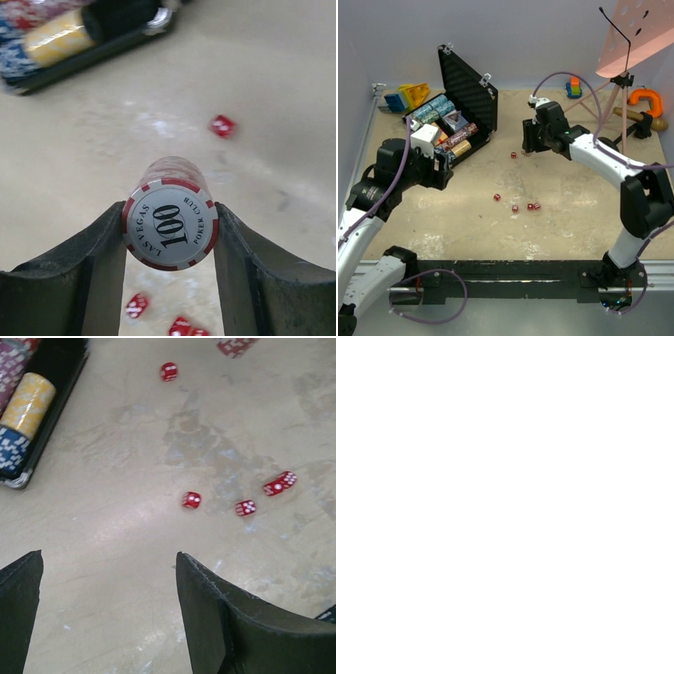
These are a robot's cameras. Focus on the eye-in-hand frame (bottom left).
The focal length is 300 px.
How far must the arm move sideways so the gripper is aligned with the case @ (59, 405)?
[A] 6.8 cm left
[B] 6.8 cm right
[A] 6.8 cm left
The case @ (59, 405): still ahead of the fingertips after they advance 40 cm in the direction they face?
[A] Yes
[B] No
[B] No
